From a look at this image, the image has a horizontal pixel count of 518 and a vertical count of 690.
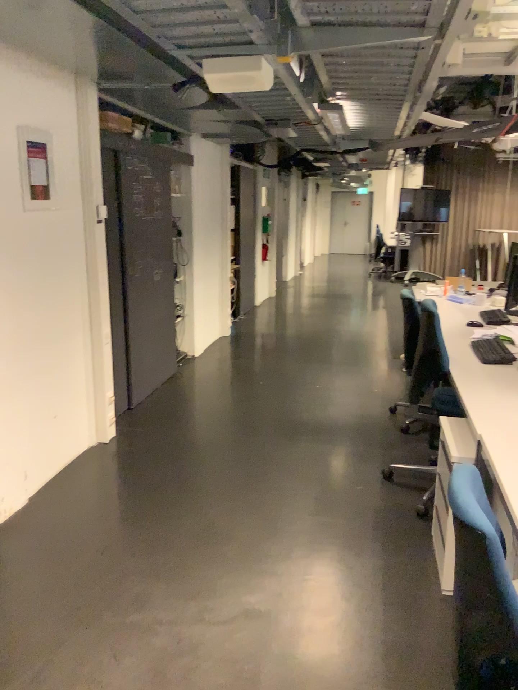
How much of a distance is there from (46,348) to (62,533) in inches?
39.1

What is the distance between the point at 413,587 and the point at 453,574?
24cm

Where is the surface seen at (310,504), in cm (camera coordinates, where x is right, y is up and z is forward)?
(27, -88, 301)

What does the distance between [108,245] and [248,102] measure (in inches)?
48.7

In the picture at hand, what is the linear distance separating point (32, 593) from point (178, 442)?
158 centimetres

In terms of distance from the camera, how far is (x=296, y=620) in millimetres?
2152

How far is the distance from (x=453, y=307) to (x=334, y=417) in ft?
4.43

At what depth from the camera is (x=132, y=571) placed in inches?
95.8

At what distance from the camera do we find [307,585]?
235 cm

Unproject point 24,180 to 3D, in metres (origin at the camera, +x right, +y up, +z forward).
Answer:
(-1.16, 0.78, 2.84)

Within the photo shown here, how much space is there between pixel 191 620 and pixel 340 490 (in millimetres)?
1236

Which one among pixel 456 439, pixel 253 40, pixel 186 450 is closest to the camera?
pixel 253 40

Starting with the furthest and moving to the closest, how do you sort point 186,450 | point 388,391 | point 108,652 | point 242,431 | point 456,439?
point 388,391, point 242,431, point 186,450, point 456,439, point 108,652

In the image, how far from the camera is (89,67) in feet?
10.2

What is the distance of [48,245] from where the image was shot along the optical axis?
3100mm

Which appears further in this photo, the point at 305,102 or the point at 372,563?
the point at 305,102

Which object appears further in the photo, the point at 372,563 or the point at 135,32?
the point at 372,563

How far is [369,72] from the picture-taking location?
2.72m

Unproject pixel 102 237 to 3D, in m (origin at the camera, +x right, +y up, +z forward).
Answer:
(-0.95, 0.61, 3.51)

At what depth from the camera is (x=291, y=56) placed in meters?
2.37

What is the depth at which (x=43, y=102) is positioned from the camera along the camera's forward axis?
2965 millimetres

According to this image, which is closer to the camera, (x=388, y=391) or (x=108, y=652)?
(x=108, y=652)

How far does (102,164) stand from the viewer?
11.5 ft
